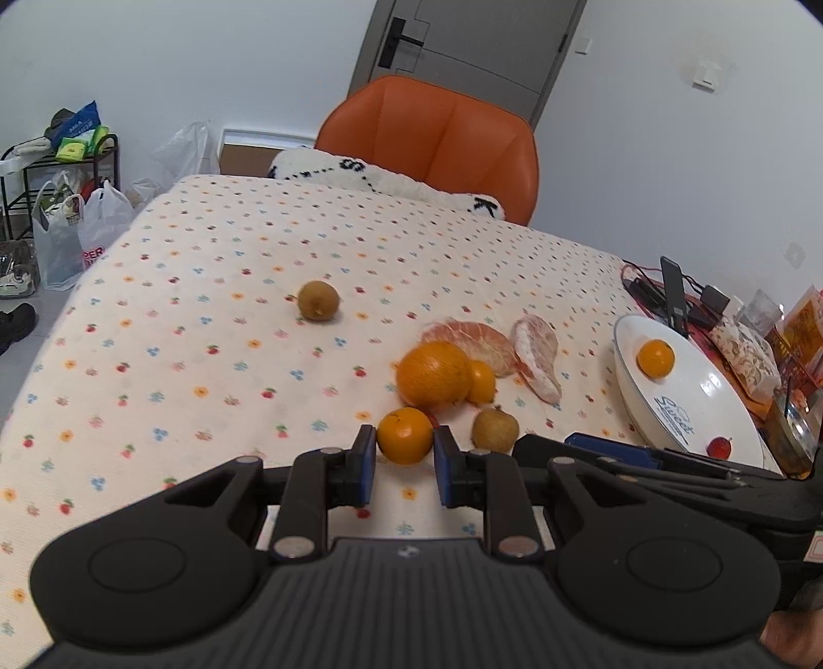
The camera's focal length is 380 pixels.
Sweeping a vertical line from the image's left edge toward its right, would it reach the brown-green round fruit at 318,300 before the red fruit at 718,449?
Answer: yes
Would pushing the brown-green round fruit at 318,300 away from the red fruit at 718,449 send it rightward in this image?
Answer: no
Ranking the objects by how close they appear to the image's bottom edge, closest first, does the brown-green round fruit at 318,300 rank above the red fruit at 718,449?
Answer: no
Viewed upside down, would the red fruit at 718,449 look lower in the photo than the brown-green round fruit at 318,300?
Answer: no
